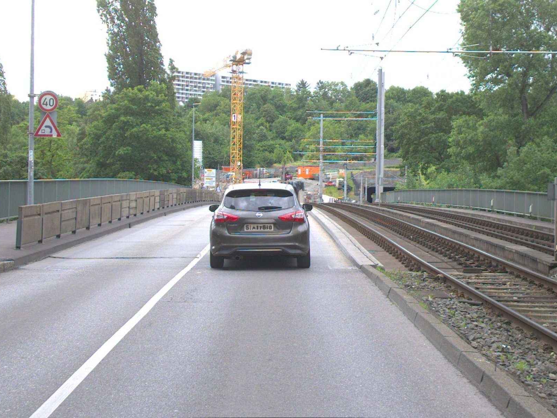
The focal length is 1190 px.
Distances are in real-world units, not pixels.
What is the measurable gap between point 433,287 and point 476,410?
9.43 metres

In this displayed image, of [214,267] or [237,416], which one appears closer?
[237,416]

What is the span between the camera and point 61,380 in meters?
9.19

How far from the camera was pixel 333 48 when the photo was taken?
35585mm

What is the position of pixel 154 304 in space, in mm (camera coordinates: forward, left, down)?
(14792, 1542, 1183)

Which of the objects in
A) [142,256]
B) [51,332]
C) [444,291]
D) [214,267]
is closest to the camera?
[51,332]

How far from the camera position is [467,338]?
11222mm

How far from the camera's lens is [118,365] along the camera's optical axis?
9952mm

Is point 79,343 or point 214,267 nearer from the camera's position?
point 79,343

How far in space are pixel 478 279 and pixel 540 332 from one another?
285 inches

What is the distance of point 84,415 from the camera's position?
7.88 metres

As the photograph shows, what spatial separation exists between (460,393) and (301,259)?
461 inches

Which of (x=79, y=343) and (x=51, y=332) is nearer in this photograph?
(x=79, y=343)

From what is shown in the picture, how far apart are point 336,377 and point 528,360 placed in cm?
214

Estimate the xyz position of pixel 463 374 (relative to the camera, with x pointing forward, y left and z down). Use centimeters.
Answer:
(973, -151, 134)

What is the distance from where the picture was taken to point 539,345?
38.6ft

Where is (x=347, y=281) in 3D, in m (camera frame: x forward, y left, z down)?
(18.30, -1.06, 1.11)

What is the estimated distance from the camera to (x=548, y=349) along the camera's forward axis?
11.7 meters

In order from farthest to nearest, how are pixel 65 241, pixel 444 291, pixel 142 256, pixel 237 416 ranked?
1. pixel 65 241
2. pixel 142 256
3. pixel 444 291
4. pixel 237 416

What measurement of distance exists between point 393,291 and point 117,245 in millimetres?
11930

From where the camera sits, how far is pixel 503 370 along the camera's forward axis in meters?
9.23

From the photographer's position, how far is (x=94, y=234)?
1135 inches

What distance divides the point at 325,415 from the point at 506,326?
18.3 feet
